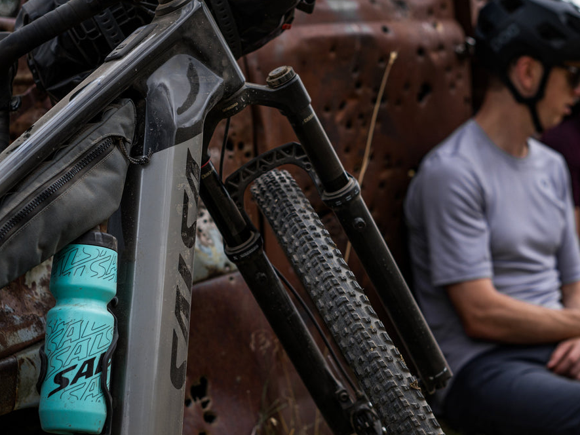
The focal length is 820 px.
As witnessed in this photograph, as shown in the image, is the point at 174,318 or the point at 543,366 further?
the point at 543,366

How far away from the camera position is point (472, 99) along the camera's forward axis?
317 centimetres

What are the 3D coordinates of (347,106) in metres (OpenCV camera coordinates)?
(0.18, -0.35, 2.57)

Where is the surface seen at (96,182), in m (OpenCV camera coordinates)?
(-0.27, -0.05, 1.16)

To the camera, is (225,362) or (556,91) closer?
(225,362)

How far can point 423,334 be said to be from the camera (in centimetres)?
163

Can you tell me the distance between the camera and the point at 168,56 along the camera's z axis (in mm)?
1264

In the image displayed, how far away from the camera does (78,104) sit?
115 cm

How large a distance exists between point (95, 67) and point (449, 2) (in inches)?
78.7

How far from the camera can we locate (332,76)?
8.24ft

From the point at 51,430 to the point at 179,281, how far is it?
0.90 feet

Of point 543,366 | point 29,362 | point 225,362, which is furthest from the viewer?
point 543,366

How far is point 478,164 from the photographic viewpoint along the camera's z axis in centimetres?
264

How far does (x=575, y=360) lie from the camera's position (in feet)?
8.22

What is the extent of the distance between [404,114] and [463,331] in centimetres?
75

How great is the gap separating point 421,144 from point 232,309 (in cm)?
112

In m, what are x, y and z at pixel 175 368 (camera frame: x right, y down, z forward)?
(-0.17, 0.22, 1.19)

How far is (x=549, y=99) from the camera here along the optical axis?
2779 mm

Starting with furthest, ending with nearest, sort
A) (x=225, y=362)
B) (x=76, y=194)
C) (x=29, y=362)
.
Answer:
(x=225, y=362)
(x=29, y=362)
(x=76, y=194)

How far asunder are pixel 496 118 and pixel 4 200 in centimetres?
204

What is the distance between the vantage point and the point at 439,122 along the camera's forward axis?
2.93m

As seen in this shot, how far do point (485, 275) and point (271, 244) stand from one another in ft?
2.36
